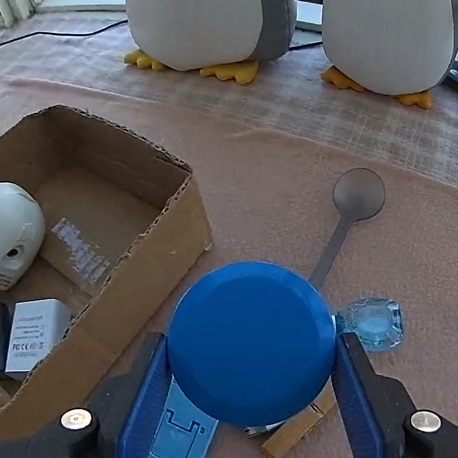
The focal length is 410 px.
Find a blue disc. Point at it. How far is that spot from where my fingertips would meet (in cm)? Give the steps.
Where the fingertips would meet: pixel (253, 349), depth ≈ 12.9 cm
Blue disc: pixel (253, 333), depth ≈ 10.9 cm
Forward = object depth − fingertip depth = 10.9 − 12.9 = -2.0 cm
Right of the fingertips ≈ 0.0 cm
Down from the fingertips ≈ -1.0 cm
Total distance = √(forward² + right² + down²) = √((-2.0)² + 0.0² + (-1.0)²) = 2.2 cm
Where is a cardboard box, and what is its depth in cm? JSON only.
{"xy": [88, 262], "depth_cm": 26.0}
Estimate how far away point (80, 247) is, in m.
0.27
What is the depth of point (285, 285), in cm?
11.3
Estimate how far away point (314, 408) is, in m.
0.19
